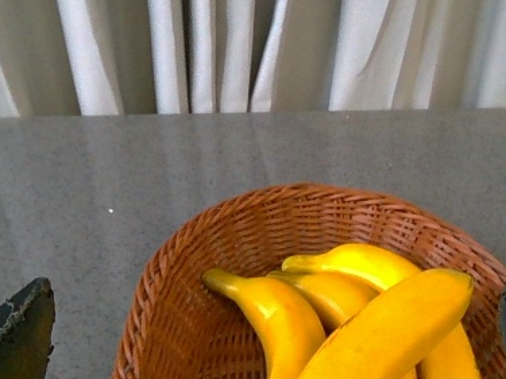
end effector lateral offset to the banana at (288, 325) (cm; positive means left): -2.6
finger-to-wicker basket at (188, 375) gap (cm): 26.1
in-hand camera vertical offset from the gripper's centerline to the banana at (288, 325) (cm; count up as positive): -17.5
